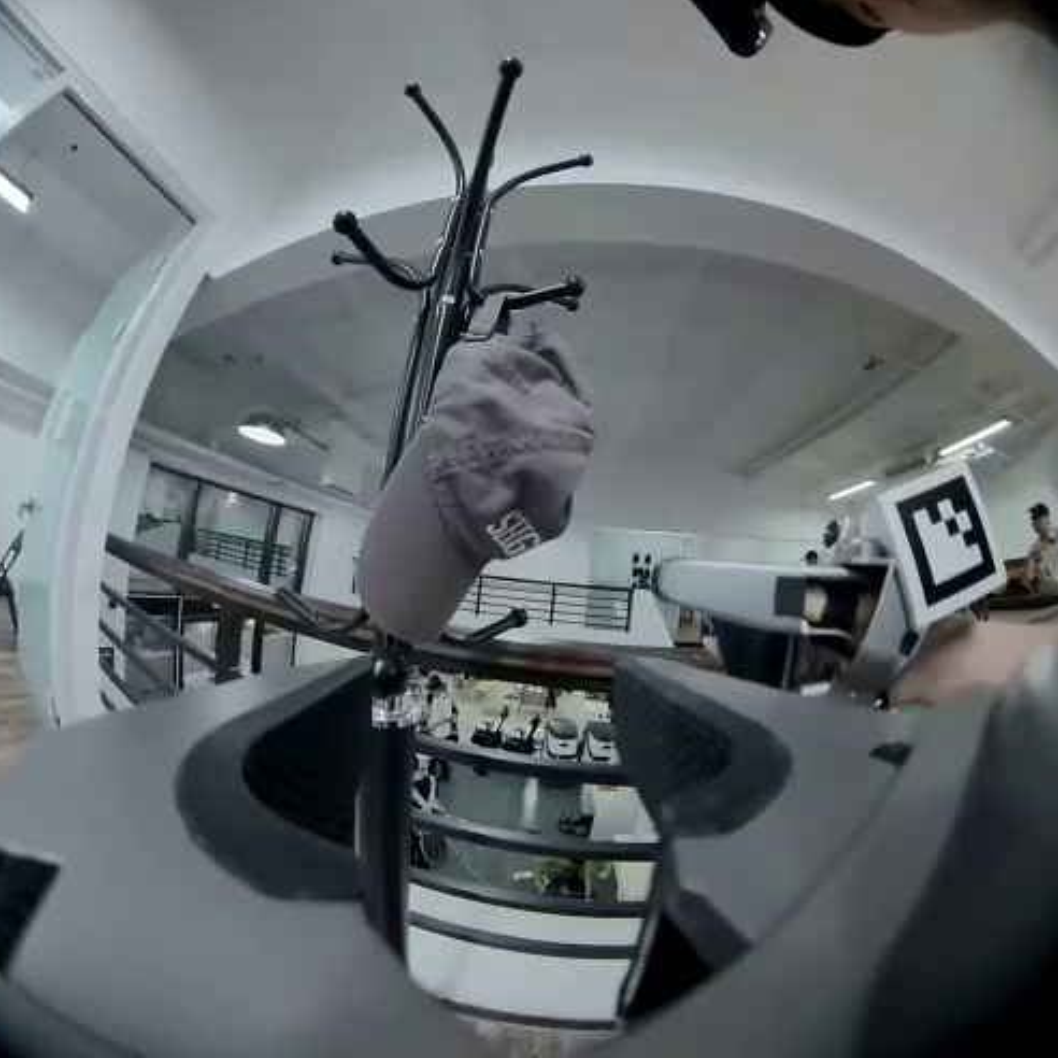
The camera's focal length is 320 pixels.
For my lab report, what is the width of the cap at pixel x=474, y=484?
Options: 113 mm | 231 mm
113 mm
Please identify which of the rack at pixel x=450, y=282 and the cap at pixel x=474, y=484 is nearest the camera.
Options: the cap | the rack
the cap
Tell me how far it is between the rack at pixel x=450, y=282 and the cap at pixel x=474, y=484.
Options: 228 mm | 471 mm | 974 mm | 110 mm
228 mm
